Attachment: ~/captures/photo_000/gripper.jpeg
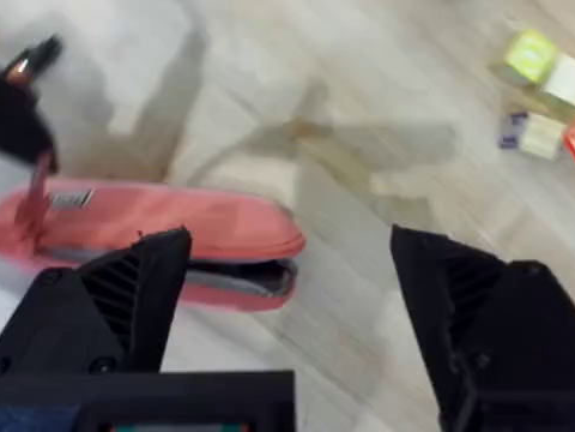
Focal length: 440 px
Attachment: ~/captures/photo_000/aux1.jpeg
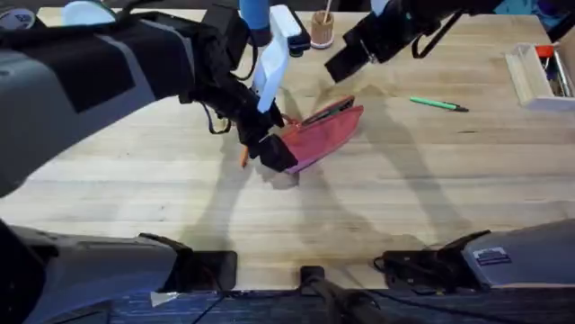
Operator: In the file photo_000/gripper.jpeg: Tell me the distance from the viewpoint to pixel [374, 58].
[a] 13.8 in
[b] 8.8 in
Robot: [a] 13.8 in
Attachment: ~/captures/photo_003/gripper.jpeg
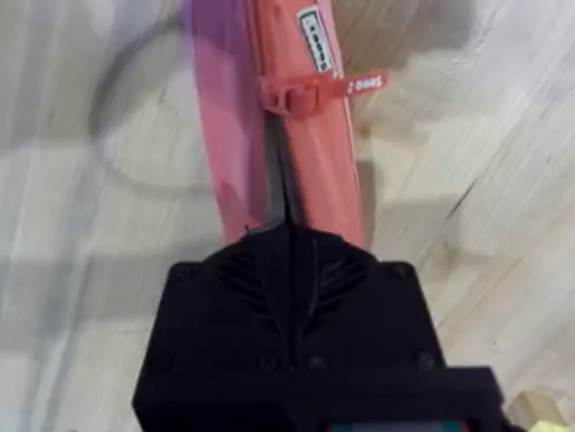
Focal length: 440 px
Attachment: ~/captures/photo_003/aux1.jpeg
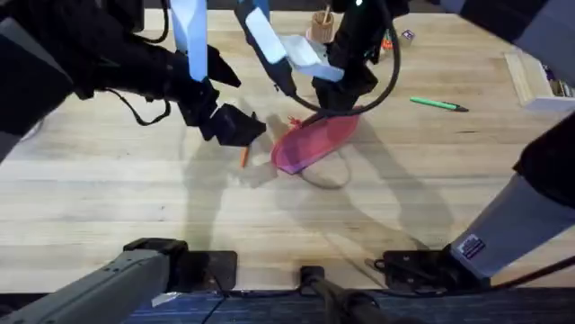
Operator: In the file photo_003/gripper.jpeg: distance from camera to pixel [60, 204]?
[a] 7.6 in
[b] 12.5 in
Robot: [b] 12.5 in
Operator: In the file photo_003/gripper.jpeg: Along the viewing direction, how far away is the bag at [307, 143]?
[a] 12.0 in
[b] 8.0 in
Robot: [b] 8.0 in
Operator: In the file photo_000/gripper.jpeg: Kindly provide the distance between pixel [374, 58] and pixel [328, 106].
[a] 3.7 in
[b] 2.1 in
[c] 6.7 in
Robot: [b] 2.1 in
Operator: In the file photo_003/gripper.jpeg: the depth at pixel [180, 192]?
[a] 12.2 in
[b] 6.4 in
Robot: [a] 12.2 in
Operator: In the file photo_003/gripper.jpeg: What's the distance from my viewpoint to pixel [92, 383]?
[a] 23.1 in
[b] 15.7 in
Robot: [b] 15.7 in
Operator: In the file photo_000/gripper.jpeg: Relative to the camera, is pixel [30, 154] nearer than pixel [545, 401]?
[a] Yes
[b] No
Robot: [b] No
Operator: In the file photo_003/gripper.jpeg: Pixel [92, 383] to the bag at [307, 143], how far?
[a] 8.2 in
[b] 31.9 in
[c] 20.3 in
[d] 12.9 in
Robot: [d] 12.9 in
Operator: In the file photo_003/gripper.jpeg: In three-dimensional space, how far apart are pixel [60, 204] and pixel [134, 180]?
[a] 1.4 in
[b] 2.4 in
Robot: [b] 2.4 in
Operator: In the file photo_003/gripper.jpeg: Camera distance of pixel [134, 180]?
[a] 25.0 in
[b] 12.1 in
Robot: [b] 12.1 in
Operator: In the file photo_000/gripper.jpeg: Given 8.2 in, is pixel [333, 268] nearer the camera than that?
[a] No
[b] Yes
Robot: [a] No
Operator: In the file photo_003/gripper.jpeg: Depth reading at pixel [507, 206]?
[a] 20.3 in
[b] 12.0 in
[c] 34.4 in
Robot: [b] 12.0 in
